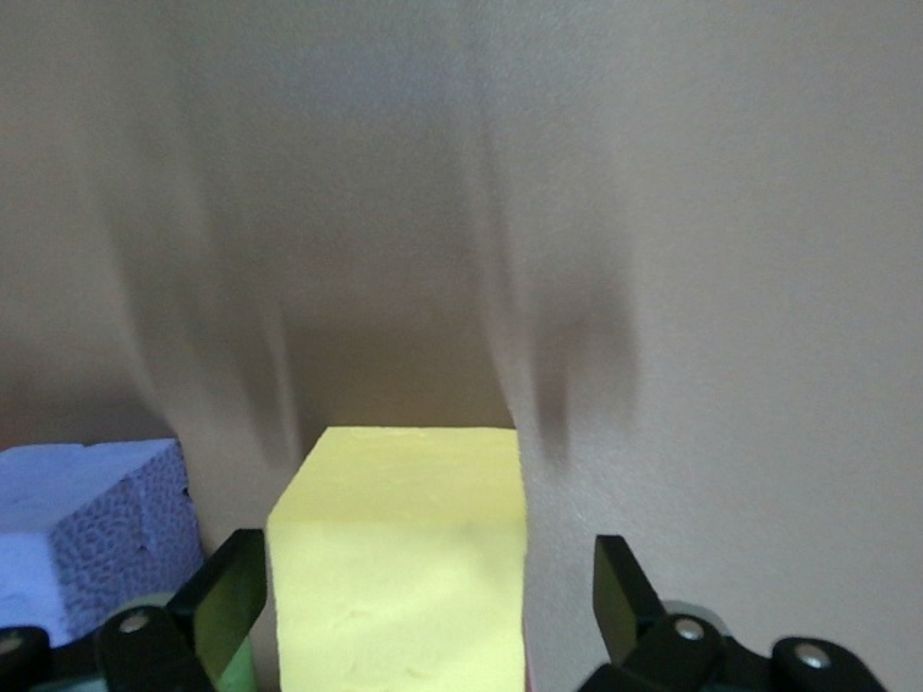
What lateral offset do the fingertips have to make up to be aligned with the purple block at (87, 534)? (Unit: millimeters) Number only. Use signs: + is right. -90
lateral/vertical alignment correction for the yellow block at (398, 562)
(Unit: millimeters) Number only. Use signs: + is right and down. -5, -18
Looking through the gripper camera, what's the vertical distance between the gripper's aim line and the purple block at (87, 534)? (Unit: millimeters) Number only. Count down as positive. -15
